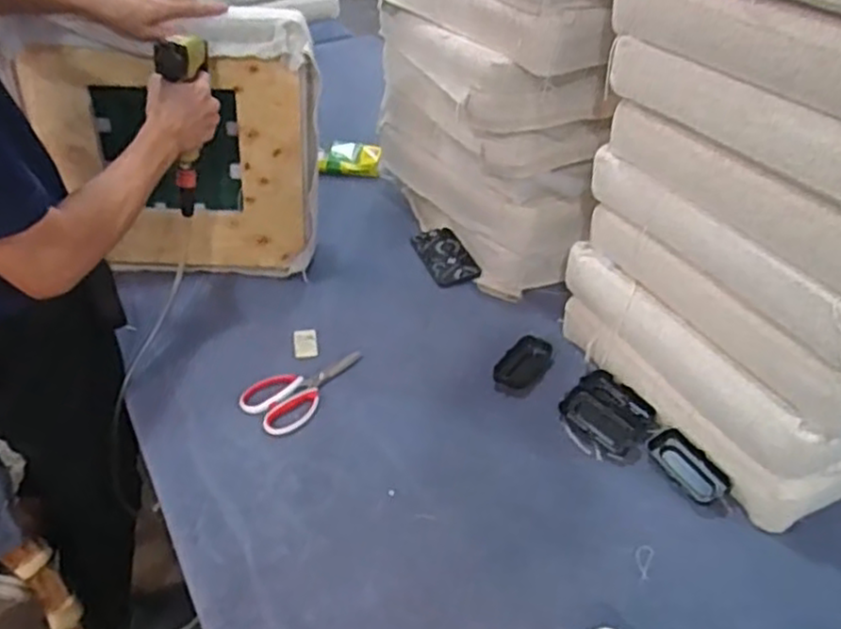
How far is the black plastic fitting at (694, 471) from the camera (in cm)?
93.1
